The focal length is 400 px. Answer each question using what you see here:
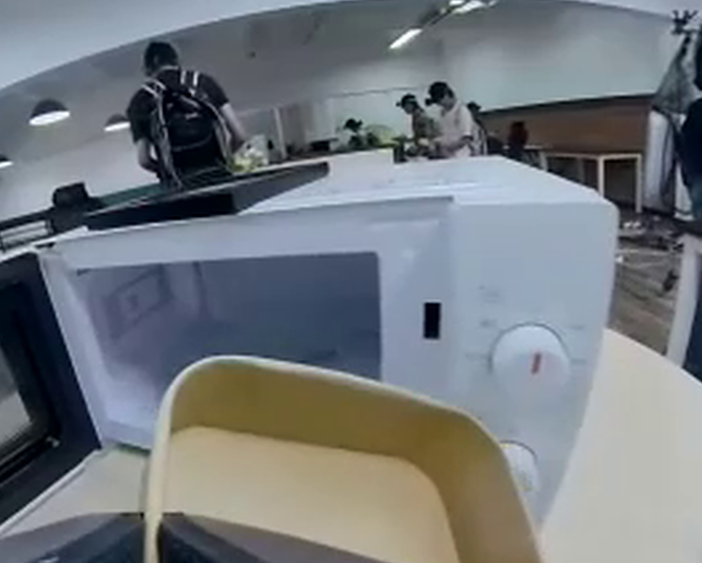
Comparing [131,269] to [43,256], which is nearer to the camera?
[43,256]

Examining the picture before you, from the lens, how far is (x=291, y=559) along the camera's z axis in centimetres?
8.0

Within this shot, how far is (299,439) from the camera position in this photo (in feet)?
0.523

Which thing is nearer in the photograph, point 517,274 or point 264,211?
point 517,274

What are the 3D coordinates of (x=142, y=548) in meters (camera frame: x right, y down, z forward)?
(-0.048, 0.071, 0.082)

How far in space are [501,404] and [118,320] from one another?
15.62 inches

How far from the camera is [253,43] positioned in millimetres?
3847

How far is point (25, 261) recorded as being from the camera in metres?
0.271

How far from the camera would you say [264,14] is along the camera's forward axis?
2.951m

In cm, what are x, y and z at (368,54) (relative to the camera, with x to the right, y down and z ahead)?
(32.8, -239.1, 426.9)

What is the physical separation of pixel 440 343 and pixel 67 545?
23.5cm

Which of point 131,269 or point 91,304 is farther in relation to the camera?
point 131,269

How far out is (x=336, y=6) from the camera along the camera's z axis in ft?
10.339

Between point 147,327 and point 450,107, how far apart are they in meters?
4.307

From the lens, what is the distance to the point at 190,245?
272 millimetres

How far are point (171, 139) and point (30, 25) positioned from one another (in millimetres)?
2323

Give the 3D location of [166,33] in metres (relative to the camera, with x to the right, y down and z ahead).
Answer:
(-1.259, -2.020, 2.704)

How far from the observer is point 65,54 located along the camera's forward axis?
2463 millimetres

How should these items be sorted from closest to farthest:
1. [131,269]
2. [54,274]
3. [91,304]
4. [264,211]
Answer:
[264,211] < [54,274] < [91,304] < [131,269]

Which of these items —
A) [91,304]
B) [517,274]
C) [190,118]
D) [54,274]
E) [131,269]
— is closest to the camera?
[517,274]

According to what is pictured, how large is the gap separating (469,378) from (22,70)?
12.625ft

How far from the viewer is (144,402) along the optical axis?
15.27 inches

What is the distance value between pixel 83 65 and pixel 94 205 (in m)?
1.270
